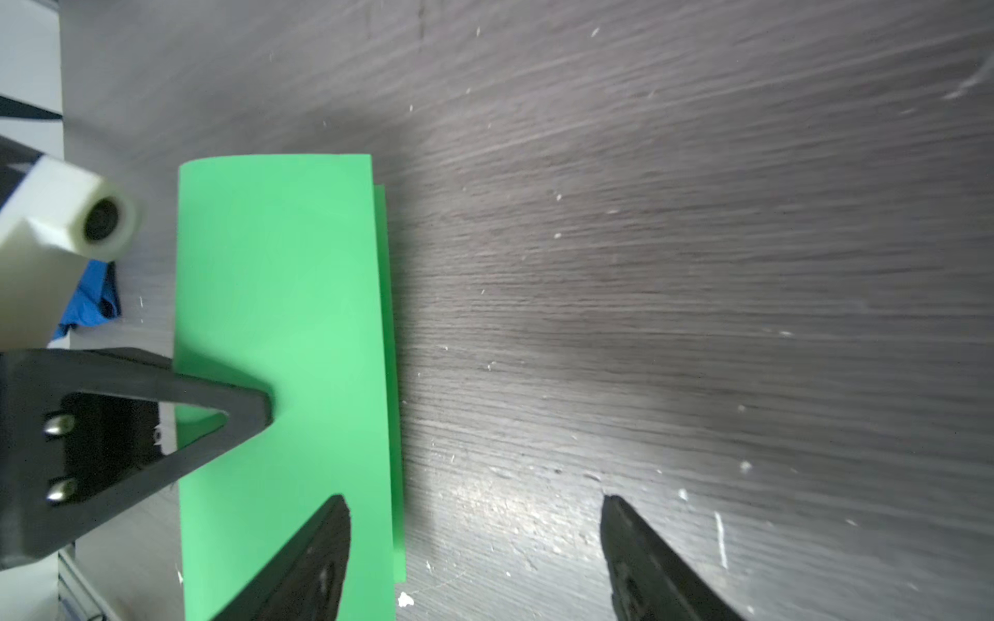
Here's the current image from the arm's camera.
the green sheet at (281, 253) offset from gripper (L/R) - 8.4 cm left
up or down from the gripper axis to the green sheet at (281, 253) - up
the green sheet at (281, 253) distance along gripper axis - 8.9 cm
